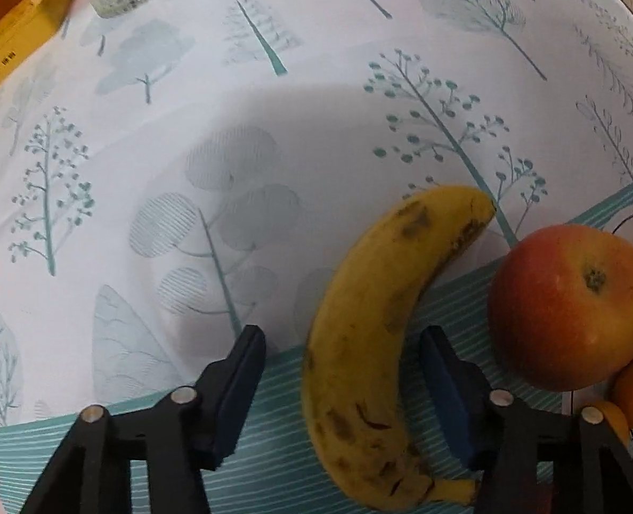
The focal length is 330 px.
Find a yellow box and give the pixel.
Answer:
(3, 54)

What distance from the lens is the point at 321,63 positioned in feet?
0.515

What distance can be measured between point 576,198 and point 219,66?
0.214m

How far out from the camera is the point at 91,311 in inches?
5.24

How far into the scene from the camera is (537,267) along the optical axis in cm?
8.8

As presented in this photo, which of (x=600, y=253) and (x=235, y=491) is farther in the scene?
(x=235, y=491)

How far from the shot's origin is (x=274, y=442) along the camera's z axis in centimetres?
11.9

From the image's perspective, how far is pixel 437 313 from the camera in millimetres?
127

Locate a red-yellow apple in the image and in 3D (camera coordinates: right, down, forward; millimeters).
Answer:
(569, 305), at (75, 15, 76)

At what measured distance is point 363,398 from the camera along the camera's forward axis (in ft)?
0.309

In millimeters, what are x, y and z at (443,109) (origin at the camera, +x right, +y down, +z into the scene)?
(65, -76, 148)

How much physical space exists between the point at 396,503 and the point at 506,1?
1.099 feet

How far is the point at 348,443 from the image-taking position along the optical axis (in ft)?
0.299

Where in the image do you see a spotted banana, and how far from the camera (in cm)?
[371,342], 9.8 cm

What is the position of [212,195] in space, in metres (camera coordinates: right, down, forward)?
(-0.048, -0.028, 0.142)

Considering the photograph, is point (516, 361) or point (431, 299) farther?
point (431, 299)

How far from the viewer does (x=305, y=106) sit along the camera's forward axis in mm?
151

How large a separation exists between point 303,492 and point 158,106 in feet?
0.679

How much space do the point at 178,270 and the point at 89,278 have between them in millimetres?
54

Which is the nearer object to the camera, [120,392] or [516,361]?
[516,361]
